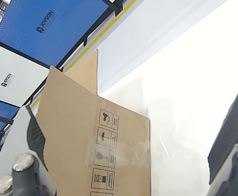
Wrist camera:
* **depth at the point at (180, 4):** 157 cm
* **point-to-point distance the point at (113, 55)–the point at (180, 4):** 90 cm
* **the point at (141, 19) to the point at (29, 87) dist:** 261 cm
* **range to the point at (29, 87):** 376 cm
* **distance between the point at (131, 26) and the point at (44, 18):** 132 cm
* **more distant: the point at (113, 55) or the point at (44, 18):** The point at (44, 18)
